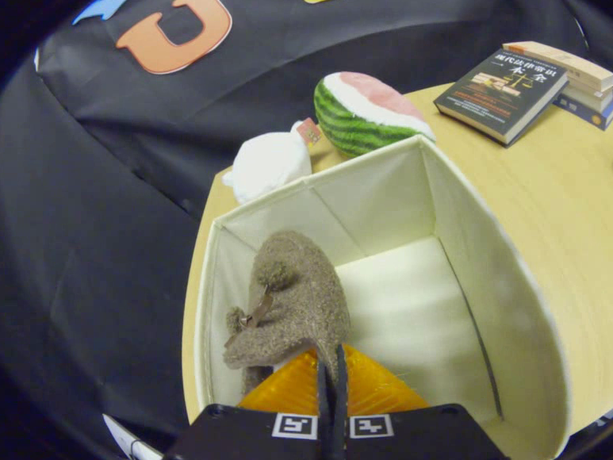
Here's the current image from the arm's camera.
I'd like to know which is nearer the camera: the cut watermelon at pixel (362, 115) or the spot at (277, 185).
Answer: cut watermelon at pixel (362, 115)
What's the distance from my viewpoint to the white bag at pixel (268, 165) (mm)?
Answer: 360
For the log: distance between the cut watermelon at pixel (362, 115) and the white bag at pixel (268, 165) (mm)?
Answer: 155
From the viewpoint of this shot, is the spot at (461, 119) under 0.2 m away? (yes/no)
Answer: No.
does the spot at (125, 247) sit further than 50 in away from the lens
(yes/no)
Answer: No.
